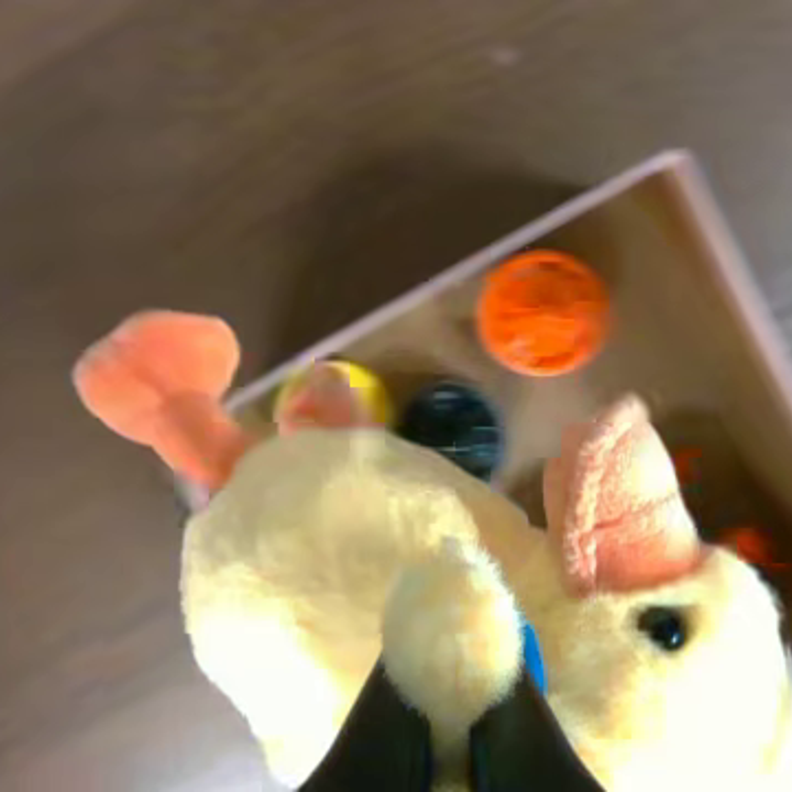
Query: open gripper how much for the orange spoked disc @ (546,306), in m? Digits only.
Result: 0.054
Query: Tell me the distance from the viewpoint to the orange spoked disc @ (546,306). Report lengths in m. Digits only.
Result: 0.297
